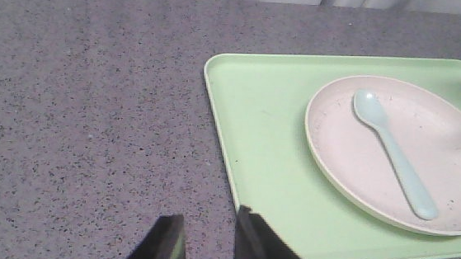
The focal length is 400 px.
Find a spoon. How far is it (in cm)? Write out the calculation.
Position in the image: (369, 109)
Opposite edges: (357, 91), (433, 219)
Span in pixels = √((433 − 357)² + (219 − 91)²) = 149 px
Real span ≈ 15.8 cm
Distance = focal length × real span ÷ span in pixels = 400 × 15.8 ÷ 149 = 42.4 cm
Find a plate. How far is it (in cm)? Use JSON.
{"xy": [431, 131], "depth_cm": 44.3}
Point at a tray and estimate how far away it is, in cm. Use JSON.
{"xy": [261, 94], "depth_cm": 44.8}
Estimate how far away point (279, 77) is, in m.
0.473
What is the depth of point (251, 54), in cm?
47.4
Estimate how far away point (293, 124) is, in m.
0.426
